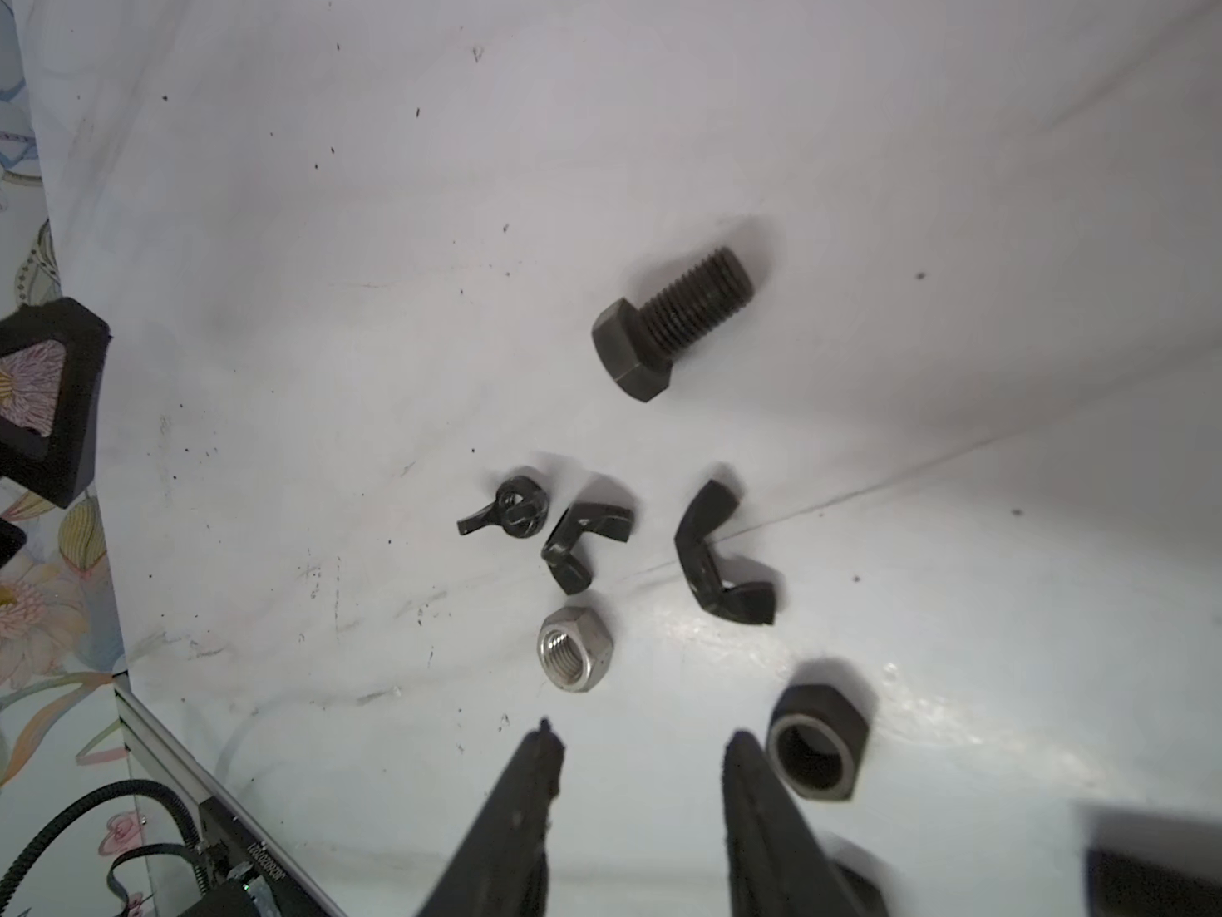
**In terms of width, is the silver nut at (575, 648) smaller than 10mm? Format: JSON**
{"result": false}

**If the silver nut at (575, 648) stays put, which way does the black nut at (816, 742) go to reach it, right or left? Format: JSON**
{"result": "left"}

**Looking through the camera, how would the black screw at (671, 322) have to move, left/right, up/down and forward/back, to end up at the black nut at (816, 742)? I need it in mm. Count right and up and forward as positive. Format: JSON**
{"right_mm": 37, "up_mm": -100, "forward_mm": 3}

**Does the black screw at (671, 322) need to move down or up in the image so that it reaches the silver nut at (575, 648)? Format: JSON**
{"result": "down"}

